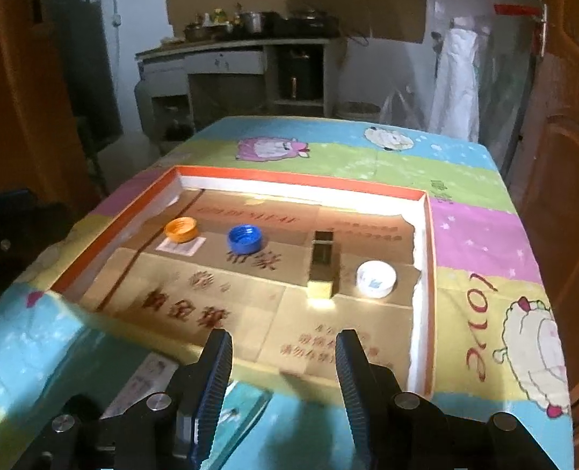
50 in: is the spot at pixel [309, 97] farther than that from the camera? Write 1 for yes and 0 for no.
1

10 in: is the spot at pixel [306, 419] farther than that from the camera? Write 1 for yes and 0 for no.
0

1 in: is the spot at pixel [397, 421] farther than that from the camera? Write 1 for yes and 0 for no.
1

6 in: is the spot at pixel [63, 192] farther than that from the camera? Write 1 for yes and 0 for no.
1

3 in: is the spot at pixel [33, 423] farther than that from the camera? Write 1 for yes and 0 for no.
1

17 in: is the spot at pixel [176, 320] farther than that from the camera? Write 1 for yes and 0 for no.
0

